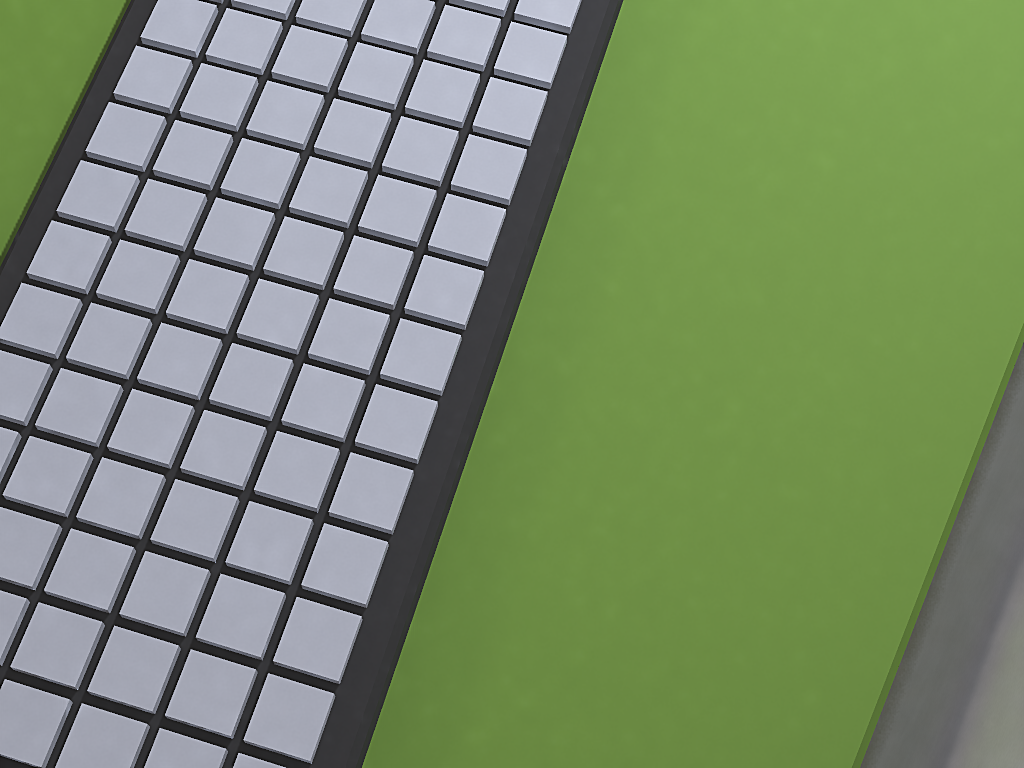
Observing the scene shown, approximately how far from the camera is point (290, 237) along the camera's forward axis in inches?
16.69

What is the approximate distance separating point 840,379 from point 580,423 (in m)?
0.069

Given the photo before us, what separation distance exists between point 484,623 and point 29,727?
0.108 metres

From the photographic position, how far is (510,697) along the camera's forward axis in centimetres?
39.3

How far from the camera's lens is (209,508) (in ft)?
1.292

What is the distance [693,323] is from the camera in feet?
1.423

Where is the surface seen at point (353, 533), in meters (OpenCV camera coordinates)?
(-0.038, 0.036, 0.392)

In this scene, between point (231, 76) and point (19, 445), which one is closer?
point (19, 445)

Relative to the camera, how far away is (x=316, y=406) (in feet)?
1.328

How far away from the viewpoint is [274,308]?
0.416m

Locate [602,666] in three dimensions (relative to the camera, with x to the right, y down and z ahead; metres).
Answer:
(0.022, 0.068, 0.396)

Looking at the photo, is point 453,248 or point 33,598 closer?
point 33,598

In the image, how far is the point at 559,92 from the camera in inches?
17.57

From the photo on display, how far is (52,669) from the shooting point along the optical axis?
1.239ft

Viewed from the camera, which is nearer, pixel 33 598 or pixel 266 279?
pixel 33 598

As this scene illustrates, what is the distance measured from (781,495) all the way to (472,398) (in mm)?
82

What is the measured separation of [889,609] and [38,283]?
0.751 feet

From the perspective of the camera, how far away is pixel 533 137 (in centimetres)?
44.0

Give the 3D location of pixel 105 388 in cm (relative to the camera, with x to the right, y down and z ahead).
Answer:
(-10.0, 0.1, 40.6)

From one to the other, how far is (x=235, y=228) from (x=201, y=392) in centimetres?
4.6

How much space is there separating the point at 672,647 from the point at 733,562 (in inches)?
1.05
